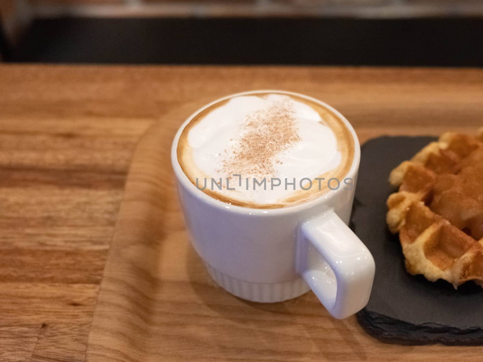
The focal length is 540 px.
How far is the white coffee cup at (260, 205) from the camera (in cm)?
23.5
